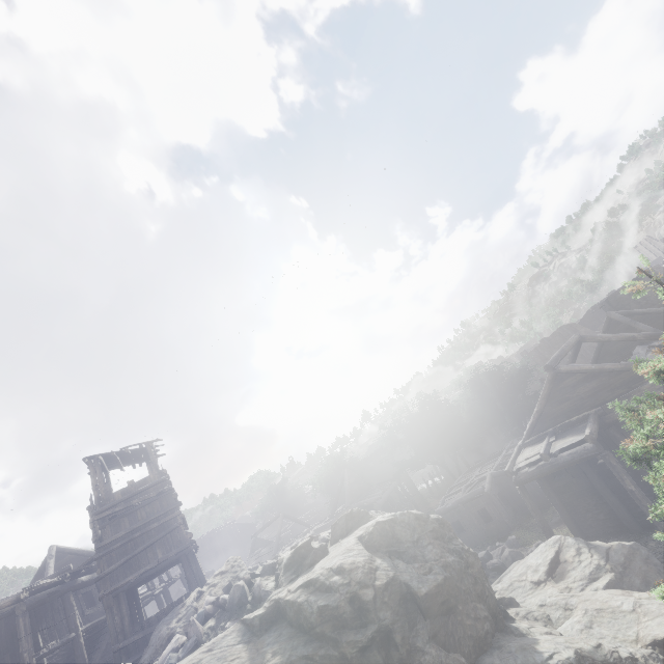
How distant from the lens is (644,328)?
74.3 ft

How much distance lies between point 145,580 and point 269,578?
369 inches

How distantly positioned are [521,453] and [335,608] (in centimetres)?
1502

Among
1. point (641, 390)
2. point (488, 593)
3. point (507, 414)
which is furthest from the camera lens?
point (507, 414)

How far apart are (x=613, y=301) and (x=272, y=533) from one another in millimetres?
56874

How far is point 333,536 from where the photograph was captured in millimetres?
11078

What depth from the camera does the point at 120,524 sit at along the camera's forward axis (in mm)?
15562

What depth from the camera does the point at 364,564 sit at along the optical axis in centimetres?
799

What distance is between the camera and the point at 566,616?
10.1 m

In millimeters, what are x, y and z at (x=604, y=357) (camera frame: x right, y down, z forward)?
(21725, 2028, 26484)

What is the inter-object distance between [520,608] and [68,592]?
21444 millimetres

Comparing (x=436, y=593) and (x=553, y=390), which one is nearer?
(x=436, y=593)

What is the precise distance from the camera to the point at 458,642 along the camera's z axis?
767 centimetres

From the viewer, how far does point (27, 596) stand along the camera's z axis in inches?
616

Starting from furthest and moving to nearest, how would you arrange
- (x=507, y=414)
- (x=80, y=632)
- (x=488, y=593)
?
(x=507, y=414)
(x=80, y=632)
(x=488, y=593)

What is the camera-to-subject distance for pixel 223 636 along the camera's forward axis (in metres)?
7.94

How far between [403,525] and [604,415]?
12264 mm

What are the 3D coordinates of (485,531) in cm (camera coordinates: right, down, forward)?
(1064, 1389, 2309)

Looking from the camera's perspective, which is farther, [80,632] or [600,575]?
[80,632]

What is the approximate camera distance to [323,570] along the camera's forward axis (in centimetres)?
820

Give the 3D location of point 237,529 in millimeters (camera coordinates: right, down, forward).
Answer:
(-19462, 40518, 68062)

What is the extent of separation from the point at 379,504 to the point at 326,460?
20.9 metres

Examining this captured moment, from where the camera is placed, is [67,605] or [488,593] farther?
[67,605]
